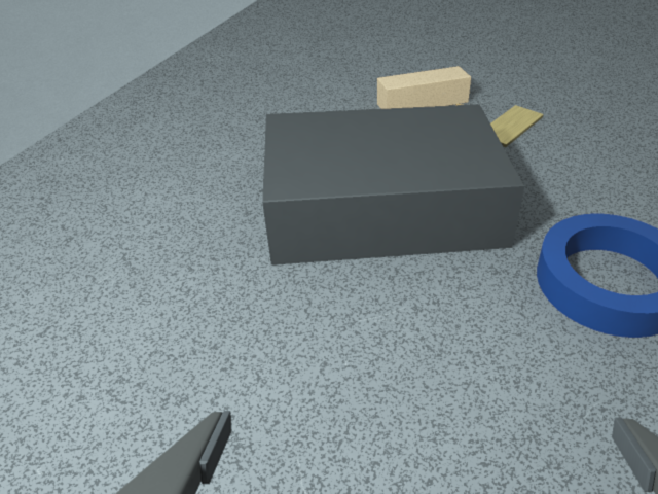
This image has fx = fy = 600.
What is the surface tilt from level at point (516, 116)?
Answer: 0°.
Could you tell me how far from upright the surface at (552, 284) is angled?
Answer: 0°.
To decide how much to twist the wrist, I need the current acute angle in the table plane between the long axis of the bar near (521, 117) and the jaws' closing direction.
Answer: 53°.
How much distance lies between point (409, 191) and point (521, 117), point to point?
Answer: 26.5 centimeters.
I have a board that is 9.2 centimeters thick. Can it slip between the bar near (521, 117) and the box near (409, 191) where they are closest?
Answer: Nope.
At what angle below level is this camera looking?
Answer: 40°.
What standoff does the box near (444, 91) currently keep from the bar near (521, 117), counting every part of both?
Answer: 4.8 centimeters.
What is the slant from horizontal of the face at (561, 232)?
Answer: 0°.
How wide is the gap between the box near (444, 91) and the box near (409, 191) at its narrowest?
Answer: 10.0 centimeters.
